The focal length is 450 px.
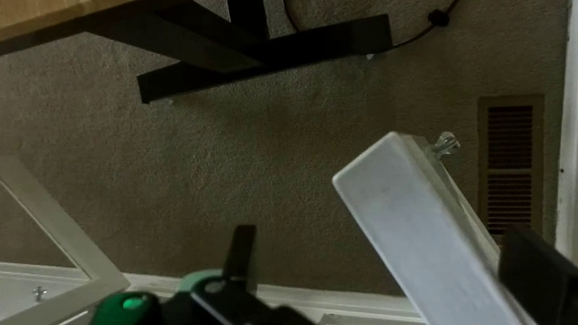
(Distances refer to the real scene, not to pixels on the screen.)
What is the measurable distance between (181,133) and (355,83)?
49.6 centimetres

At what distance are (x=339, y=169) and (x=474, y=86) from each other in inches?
14.49

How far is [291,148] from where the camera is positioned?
1.176 m

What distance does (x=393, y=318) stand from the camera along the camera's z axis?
1006 mm

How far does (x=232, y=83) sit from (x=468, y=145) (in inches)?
23.03

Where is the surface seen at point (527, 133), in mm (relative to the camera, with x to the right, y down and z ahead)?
(537, -65, 1020)

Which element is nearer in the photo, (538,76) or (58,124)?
(538,76)

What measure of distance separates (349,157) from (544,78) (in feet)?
1.531

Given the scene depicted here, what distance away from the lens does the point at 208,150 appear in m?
1.246

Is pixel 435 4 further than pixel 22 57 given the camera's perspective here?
No

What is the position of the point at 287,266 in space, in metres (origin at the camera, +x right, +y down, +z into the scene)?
(-0.003, 0.277, 1.196)

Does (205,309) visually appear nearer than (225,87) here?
Yes

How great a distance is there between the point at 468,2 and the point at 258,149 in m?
0.610

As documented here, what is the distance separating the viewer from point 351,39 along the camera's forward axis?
3.432 feet

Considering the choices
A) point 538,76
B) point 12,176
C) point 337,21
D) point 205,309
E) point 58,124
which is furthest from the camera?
point 58,124

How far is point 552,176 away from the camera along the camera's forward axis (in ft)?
3.312

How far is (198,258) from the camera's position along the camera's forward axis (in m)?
1.272

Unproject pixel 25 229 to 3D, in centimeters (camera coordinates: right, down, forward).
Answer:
(-83.7, 21.4, 145.0)

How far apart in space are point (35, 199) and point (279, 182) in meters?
0.667

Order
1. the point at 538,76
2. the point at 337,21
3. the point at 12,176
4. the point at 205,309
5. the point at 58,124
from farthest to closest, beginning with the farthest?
the point at 58,124, the point at 12,176, the point at 337,21, the point at 538,76, the point at 205,309

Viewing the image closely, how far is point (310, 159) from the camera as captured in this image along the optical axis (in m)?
1.163

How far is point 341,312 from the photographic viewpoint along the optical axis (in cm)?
104.7

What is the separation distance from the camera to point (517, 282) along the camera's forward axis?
0.146 meters
